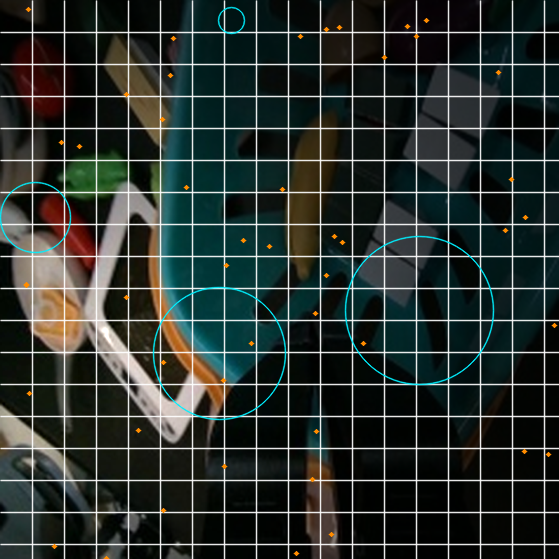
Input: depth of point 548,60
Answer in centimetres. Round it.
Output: 21 centimeters
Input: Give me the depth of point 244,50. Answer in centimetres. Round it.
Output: 22 centimeters
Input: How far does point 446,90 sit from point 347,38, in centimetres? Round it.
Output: 7 centimeters
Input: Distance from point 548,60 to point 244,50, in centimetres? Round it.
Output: 17 centimeters
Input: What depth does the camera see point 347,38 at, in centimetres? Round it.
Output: 24 centimeters
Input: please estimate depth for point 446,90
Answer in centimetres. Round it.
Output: 22 centimeters
